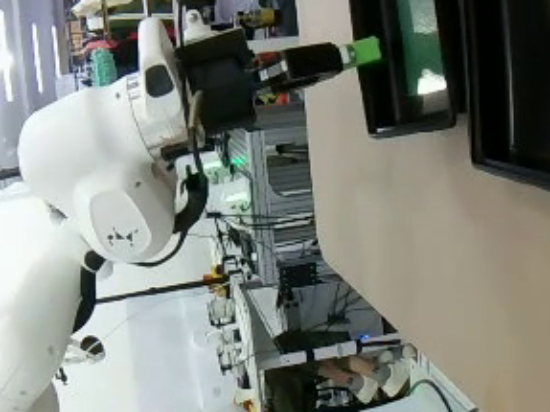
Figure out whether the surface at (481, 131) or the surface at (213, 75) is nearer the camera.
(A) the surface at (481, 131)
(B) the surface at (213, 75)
A
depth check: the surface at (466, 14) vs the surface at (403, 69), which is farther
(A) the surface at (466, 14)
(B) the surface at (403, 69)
B
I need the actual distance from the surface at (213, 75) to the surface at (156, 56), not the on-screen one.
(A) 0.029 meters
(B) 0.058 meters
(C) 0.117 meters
B
